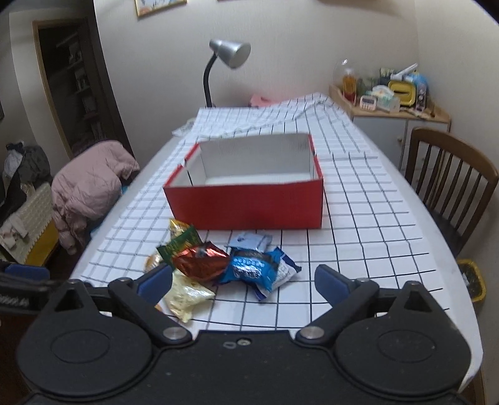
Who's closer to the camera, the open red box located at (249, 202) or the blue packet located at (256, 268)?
I'd say the blue packet.
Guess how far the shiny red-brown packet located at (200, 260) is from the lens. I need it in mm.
309 mm from the camera.
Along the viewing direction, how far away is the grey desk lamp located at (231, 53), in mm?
It's 774 mm away.
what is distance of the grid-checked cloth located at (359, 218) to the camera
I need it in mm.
The grid-checked cloth located at (359, 218) sits about 415 mm away.
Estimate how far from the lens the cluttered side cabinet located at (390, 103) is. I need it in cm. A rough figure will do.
Estimated at 81 cm.
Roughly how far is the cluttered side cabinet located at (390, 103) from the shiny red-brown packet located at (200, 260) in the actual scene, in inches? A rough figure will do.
It's about 41 in.
